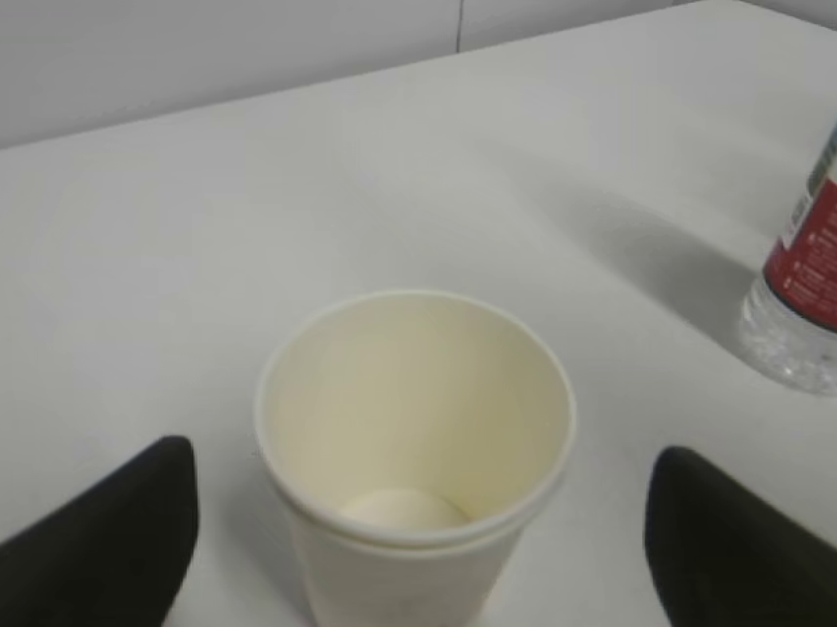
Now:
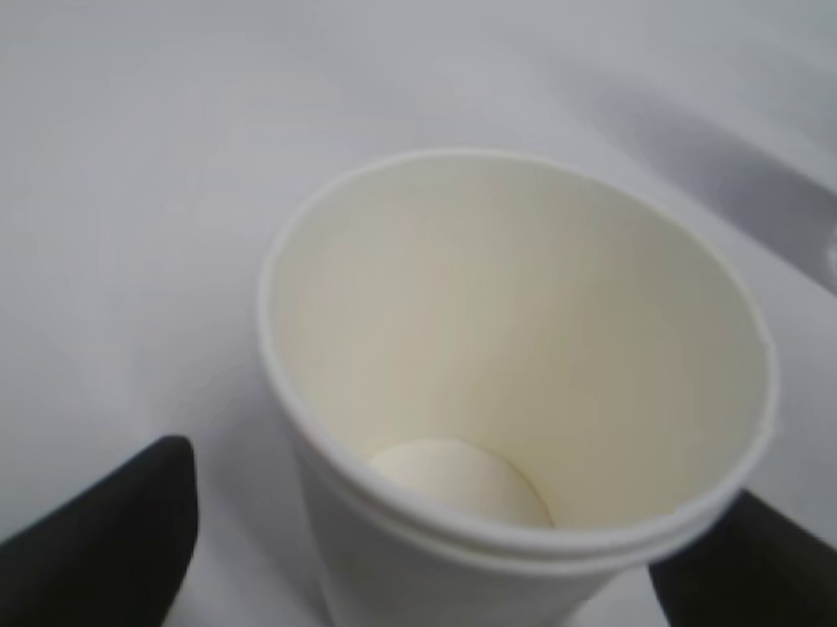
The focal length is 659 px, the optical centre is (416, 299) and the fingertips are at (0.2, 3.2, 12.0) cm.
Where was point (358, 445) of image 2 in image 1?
[330, 491]
